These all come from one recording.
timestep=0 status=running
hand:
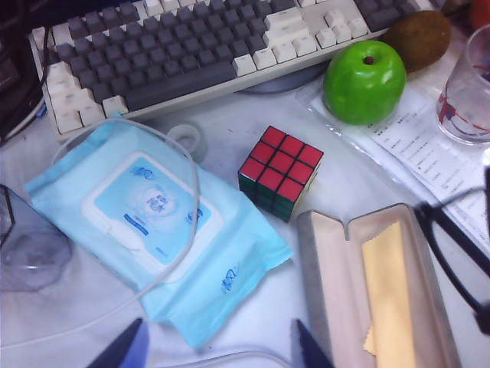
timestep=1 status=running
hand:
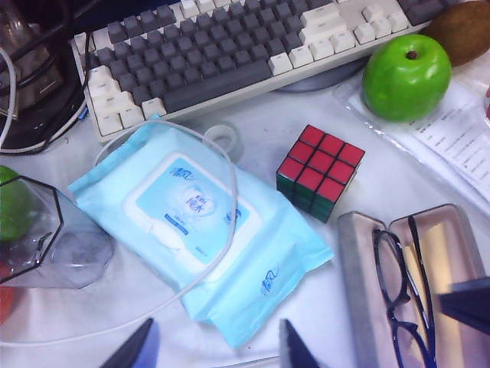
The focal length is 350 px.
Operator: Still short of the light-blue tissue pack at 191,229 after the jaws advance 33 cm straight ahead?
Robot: No
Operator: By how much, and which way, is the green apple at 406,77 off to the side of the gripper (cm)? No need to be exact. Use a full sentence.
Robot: The arm's lateral step to align the jaws with the green apple at 406,77 is 14 cm right.
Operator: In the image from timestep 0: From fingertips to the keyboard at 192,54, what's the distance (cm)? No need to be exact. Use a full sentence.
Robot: The keyboard at 192,54 is located 34 cm from the end effector's fingertips.
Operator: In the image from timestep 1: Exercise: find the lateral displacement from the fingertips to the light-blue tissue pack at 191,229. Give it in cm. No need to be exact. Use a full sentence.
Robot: The arm's lateral step to align the jaws with the light-blue tissue pack at 191,229 is 4 cm left.
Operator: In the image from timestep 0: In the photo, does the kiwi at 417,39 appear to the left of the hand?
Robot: No
